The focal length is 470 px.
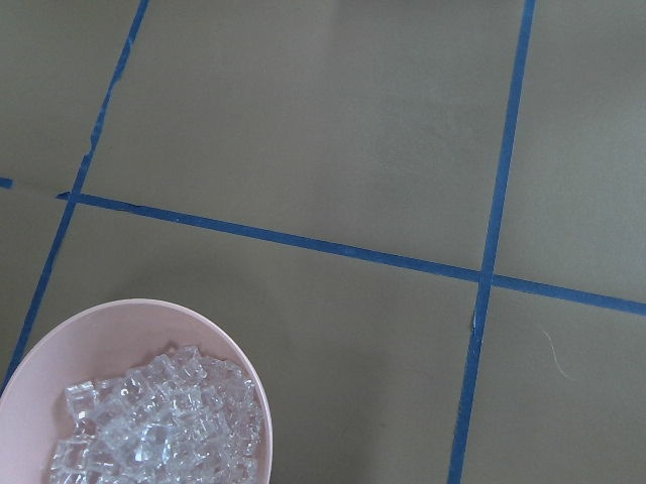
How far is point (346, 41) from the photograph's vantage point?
47.2 centimetres

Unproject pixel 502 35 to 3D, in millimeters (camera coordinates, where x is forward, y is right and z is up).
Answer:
(455, 173, 200)

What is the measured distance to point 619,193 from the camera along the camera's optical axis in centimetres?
40.9

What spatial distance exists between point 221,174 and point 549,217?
0.304m

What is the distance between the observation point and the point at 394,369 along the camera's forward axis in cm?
39.6

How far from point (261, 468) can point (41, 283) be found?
0.930 ft

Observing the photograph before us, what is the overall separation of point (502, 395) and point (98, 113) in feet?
1.548

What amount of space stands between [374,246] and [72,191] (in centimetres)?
30.7

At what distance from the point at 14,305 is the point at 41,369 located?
13.8 centimetres

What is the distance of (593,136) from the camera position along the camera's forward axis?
42.3cm

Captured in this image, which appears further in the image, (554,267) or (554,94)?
(554,94)

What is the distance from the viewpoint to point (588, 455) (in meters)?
0.367

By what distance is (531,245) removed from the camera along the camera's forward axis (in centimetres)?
40.7

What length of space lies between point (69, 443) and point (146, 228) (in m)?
0.193

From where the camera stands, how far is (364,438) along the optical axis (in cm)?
38.7

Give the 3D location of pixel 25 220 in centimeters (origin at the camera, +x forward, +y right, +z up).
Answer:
(46.6, -29.9, 2.0)

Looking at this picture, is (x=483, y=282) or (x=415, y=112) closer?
(x=483, y=282)

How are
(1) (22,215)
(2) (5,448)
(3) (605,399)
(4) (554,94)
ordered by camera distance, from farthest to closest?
(1) (22,215) → (4) (554,94) → (3) (605,399) → (2) (5,448)

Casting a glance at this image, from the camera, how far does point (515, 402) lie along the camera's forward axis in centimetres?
38.1

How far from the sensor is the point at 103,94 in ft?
1.605

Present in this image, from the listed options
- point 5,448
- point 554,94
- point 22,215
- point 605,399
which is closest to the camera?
point 5,448

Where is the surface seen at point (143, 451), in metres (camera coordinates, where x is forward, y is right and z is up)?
(0.354, -0.137, -0.160)
